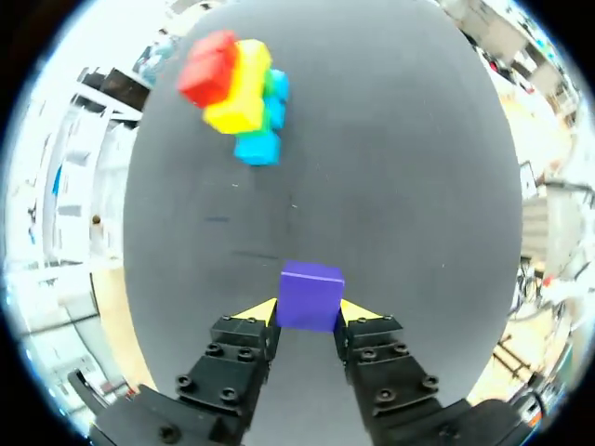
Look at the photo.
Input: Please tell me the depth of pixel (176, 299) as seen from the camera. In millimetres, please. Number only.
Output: 228
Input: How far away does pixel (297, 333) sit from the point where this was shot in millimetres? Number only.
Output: 198
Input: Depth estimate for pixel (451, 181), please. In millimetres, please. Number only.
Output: 169
